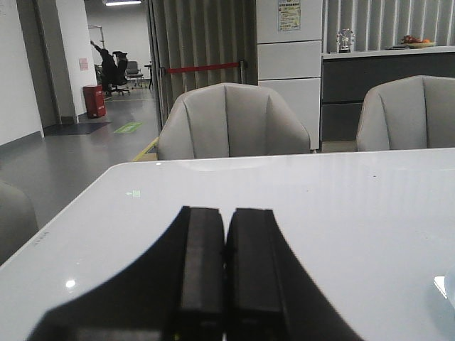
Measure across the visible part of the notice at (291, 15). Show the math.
Actual size ≈ 19.9 cm
Endpoints: (278, 15), (301, 15)
Size in pixels = 301 - 278 = 23 px
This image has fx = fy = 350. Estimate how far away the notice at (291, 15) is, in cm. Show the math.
Depth = focal length × actual size / size in pixels = 350 × 19.9 / 23 = 302.8 cm
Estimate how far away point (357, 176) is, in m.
0.747
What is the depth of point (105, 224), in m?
0.597
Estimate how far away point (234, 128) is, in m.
1.202
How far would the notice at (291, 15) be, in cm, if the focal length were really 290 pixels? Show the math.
Depth = focal length × actual size / size in pixels = 290 × 19.9 / 23 = 250.9 cm
